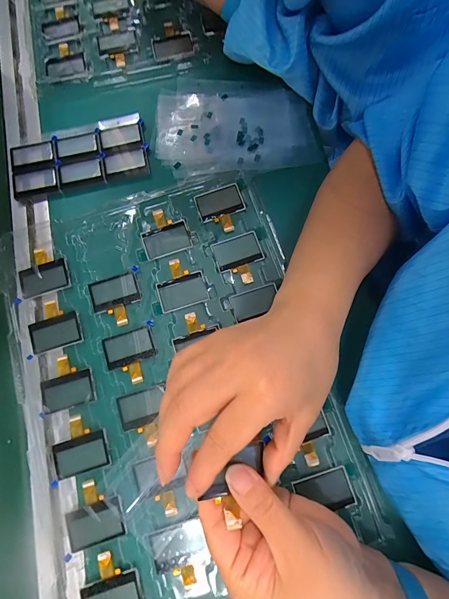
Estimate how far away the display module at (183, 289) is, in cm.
30.2
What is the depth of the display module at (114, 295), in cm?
30.0
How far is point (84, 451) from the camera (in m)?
0.27
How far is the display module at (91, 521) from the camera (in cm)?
26.0
